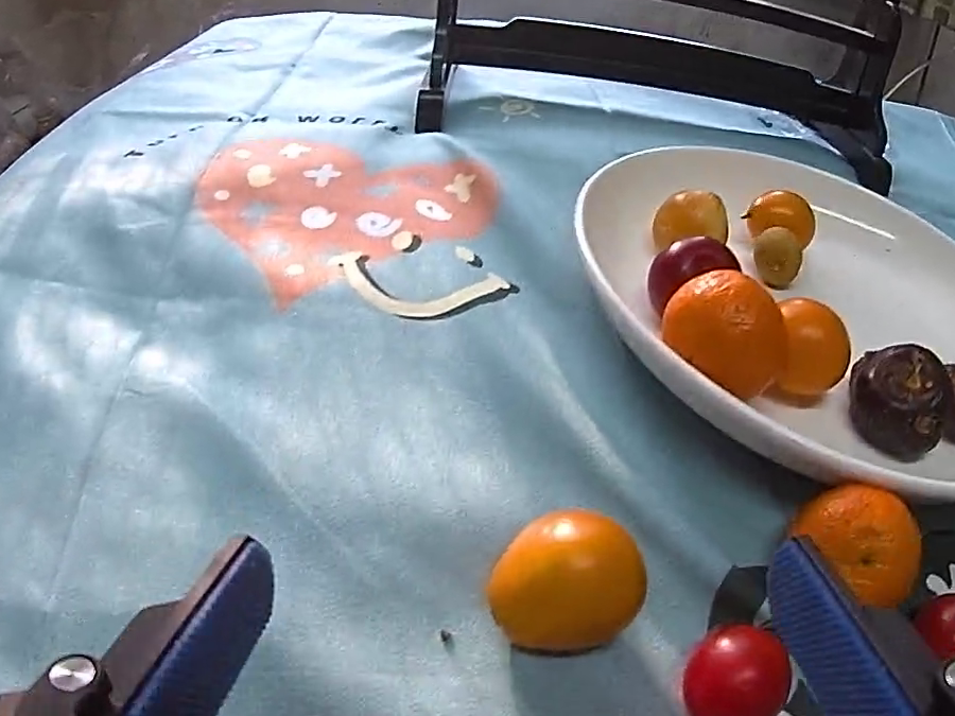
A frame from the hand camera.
Q: Please tell me the depth of the white plate as seen from the camera. [centimetres]
A: 33.7 centimetres
Q: What's the camera's distance to the yellow fruit at (568,587) in centimetres?
A: 15.5 centimetres
Q: Not the length, the width: how wide is the yellow fruit at (568,587) in centimetres?
A: 4.2 centimetres
Q: What distance is there between the white plate at (898,280) and the yellow fruit at (568,587) in centimetres?
A: 29.7 centimetres
